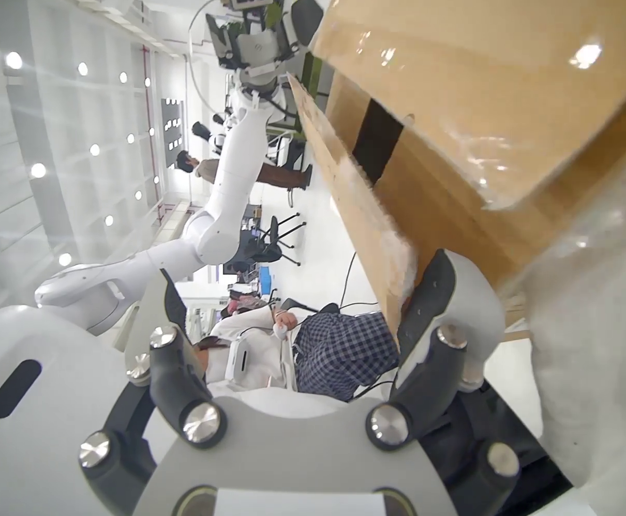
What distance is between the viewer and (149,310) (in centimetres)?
9.3

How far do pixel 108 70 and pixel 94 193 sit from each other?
2539mm

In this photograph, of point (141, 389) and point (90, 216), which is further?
point (90, 216)

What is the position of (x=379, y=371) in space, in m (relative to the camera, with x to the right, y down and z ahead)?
(0.200, 0.348, 0.753)

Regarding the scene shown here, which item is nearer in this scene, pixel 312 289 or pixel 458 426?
pixel 458 426

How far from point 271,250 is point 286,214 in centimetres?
78.4

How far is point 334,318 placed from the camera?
1015mm

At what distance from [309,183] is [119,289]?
280.9 centimetres

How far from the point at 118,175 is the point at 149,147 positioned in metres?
1.312

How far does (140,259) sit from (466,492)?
59.1 centimetres

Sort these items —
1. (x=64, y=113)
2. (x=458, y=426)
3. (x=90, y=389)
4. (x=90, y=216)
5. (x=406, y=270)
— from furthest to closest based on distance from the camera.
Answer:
(x=90, y=216), (x=64, y=113), (x=90, y=389), (x=406, y=270), (x=458, y=426)

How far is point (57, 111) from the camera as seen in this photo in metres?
3.521

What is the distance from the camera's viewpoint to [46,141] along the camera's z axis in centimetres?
344.4

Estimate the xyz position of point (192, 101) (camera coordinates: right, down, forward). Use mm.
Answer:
(-3029, -3911, 5766)

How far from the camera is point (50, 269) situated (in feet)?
12.469

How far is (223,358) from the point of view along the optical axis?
1031 mm

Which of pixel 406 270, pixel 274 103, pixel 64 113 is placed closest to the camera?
pixel 406 270

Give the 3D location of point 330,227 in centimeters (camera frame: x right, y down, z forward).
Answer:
(16.0, -31.1, 246.9)

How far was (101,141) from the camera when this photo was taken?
4.491m

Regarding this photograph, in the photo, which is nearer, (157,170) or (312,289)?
(312,289)

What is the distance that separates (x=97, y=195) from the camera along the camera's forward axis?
14.958 feet

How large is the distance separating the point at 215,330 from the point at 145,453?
1161 millimetres

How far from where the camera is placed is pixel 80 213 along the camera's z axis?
4237mm
